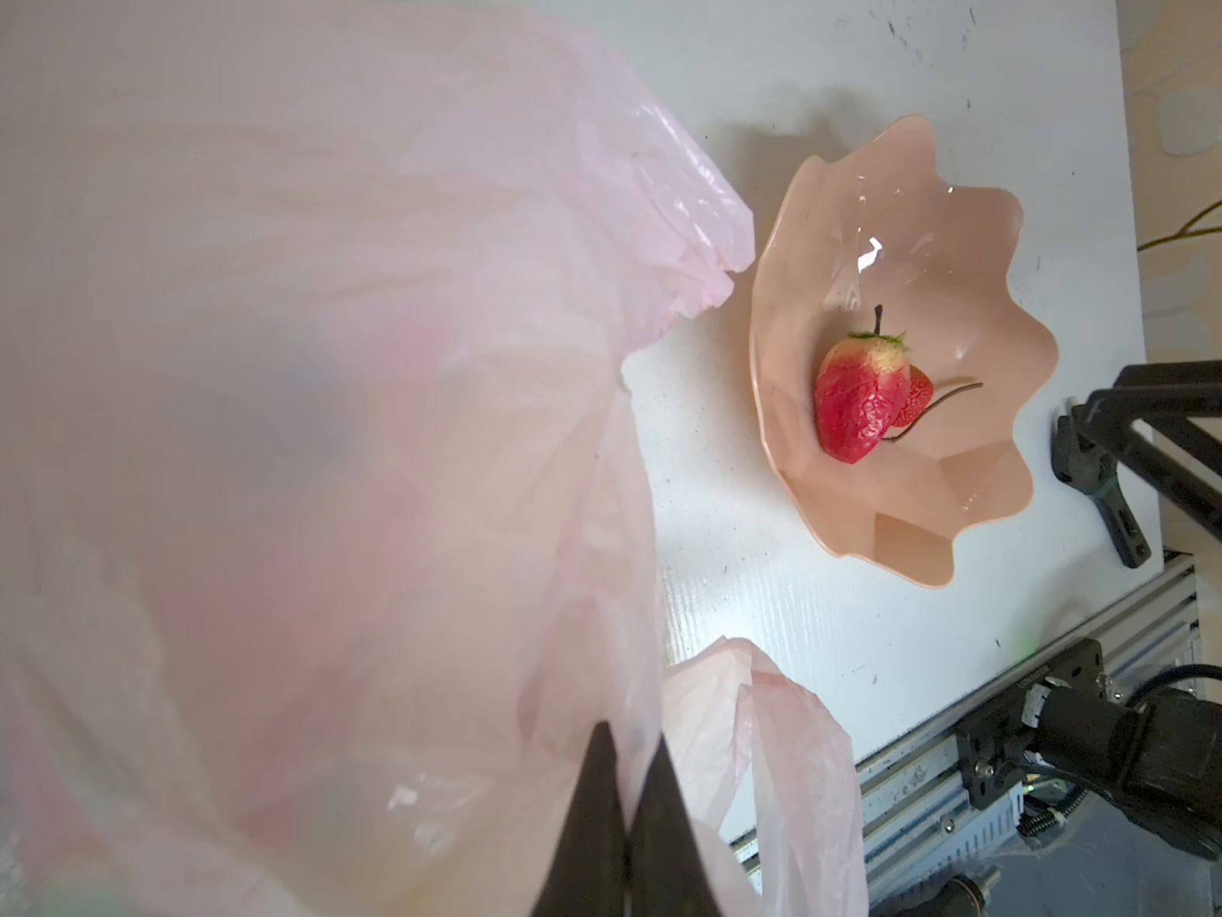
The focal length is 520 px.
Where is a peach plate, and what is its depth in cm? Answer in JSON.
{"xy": [888, 237], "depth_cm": 34.9}
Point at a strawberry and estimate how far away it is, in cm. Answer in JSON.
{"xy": [861, 389], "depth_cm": 32.2}
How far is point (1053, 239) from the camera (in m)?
0.458
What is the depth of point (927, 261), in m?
0.363
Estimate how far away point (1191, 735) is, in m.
0.349
